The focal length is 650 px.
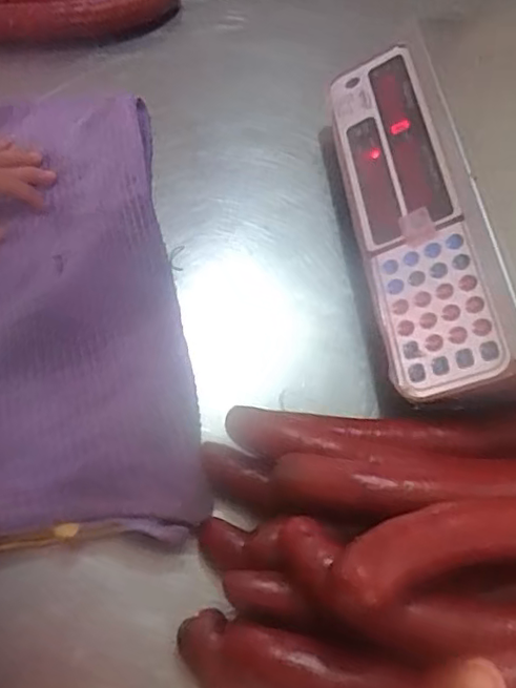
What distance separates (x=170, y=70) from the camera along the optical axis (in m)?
0.69

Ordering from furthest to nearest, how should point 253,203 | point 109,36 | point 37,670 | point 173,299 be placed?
point 109,36
point 253,203
point 173,299
point 37,670

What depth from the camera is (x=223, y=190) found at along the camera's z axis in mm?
620

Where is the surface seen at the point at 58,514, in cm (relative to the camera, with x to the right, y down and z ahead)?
(-13.7, 11.6, 44.3)

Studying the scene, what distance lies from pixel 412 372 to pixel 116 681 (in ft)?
0.98

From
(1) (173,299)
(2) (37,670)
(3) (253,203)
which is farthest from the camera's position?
(3) (253,203)

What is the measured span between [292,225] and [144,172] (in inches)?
5.94

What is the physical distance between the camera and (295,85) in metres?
0.71

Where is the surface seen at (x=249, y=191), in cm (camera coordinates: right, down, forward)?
(-0.8, -14.9, 62.4)

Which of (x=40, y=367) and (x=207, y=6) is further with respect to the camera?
(x=207, y=6)

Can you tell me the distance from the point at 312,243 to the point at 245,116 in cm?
17.5

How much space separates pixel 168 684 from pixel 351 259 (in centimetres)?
37.7

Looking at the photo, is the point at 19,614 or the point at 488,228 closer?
the point at 19,614

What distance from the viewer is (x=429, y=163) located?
0.55 meters

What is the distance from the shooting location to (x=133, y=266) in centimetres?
56.7

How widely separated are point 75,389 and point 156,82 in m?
0.36

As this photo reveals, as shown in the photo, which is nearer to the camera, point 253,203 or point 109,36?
point 253,203

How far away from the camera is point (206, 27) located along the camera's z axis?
730 millimetres

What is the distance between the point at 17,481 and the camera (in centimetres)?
45.4

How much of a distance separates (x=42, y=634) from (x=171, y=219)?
356mm

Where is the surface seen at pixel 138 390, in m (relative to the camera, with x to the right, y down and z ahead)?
(-0.093, 0.036, 0.500)

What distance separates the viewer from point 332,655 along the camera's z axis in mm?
357

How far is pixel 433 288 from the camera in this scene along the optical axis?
51.7cm
